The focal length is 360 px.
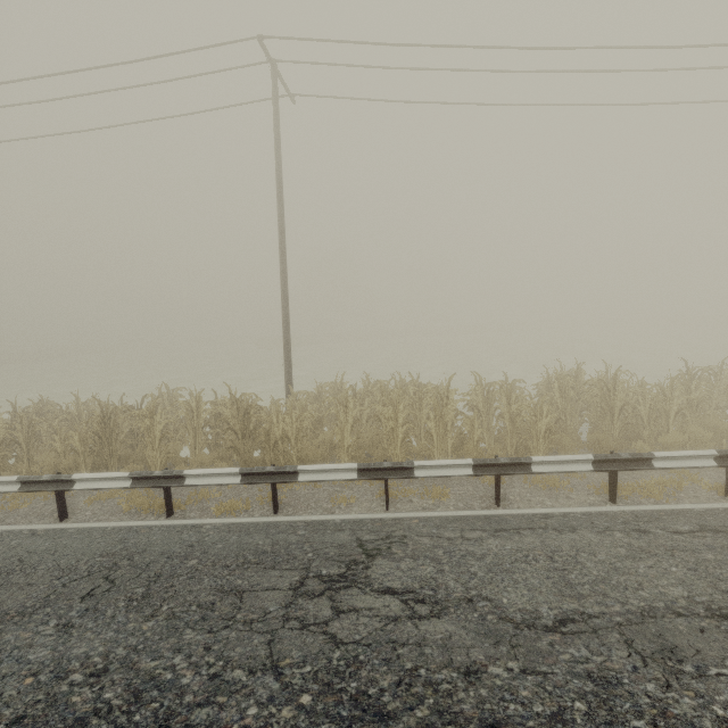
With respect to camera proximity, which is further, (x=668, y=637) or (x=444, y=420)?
(x=444, y=420)

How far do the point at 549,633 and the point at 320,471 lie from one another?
3857mm

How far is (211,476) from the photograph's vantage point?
6.44 meters

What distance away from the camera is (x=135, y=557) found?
528 centimetres

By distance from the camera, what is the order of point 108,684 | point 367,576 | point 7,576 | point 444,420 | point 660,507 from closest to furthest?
point 108,684 → point 367,576 → point 7,576 → point 660,507 → point 444,420

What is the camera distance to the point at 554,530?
17.9ft

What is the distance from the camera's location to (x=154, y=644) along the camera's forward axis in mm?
3742

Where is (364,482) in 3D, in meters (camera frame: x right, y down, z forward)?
(0.01, 2.56, 7.84)

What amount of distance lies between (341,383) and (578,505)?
26.1 feet

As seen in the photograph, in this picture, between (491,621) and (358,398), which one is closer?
(491,621)

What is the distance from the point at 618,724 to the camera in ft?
9.20

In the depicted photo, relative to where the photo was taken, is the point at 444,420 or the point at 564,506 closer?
the point at 564,506

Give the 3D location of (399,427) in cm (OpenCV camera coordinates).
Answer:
(78, 138, 796)

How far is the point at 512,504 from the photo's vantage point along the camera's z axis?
21.6 feet

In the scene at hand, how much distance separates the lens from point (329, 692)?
3162 millimetres

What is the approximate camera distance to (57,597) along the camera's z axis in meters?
4.51

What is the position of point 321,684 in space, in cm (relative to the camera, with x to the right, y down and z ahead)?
(-38, 285, 324)

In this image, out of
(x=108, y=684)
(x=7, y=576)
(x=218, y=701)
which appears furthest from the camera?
(x=7, y=576)

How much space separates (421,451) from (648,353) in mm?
30800
